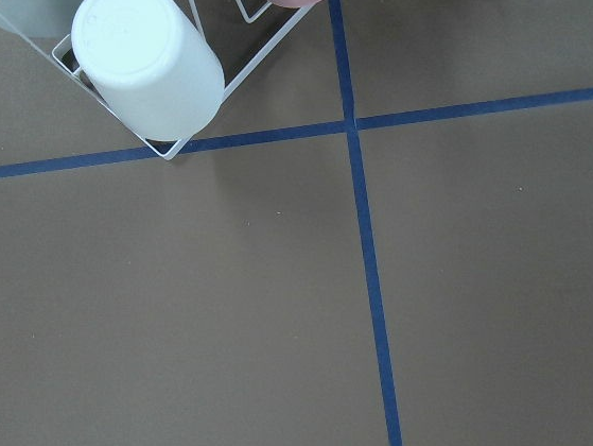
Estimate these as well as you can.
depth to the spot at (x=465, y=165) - 398 millimeters
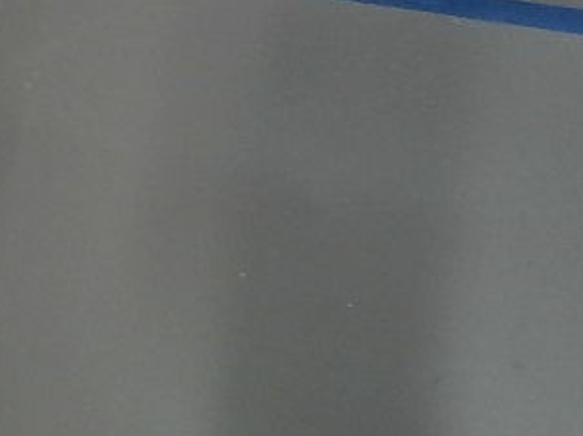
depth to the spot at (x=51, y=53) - 385 millimeters
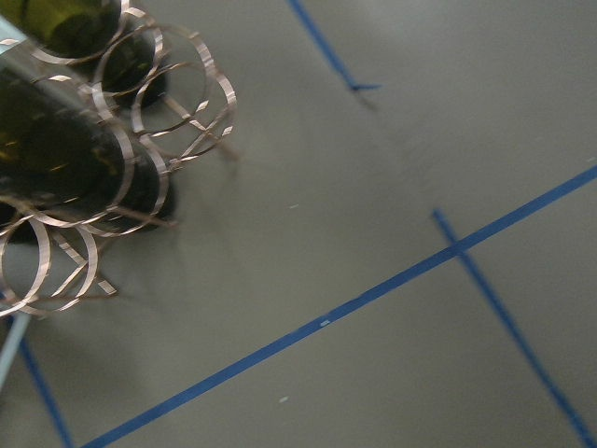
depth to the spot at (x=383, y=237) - 388 millimeters
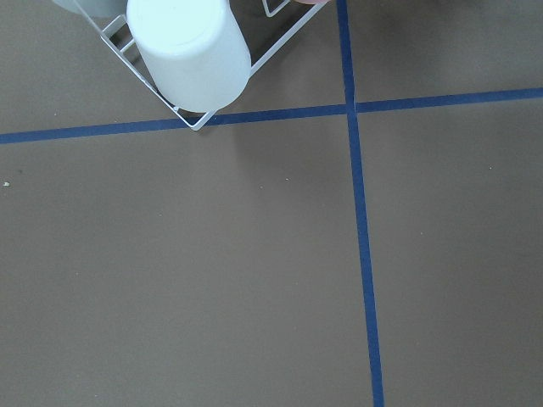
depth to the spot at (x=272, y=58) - 385 millimeters
